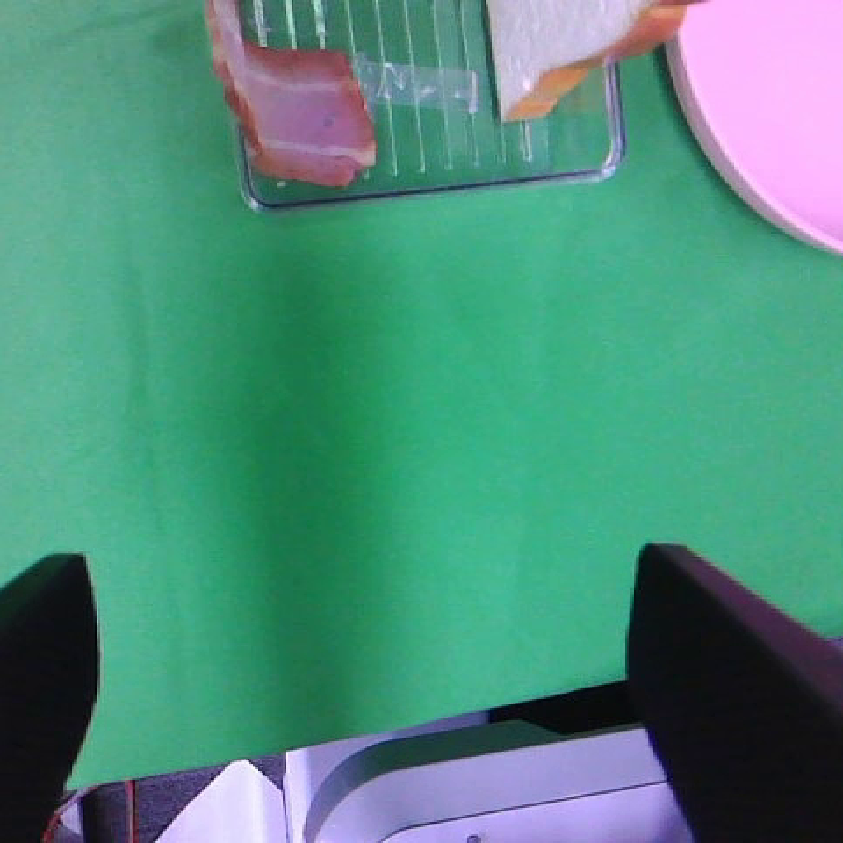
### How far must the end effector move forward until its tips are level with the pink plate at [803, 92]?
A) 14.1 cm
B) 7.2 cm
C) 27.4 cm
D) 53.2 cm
C)

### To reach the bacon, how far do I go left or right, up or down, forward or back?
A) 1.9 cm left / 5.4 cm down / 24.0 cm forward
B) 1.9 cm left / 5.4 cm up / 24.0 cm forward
B)

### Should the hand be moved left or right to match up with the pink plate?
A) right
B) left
A)

